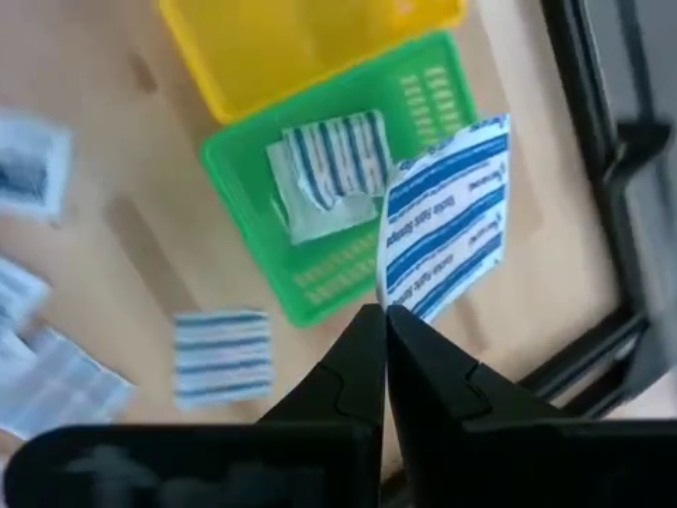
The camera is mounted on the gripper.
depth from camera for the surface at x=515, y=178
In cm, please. Its depth is about 35.6 cm.
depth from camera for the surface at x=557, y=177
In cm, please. Its depth is about 36.9 cm.
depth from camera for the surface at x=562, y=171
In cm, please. Its depth is about 37.0 cm.
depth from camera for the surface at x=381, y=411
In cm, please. Its depth is about 6.1 cm.
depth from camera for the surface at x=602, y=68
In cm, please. Its depth is about 34.7 cm.
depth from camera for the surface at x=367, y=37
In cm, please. Its depth is about 29.2 cm.
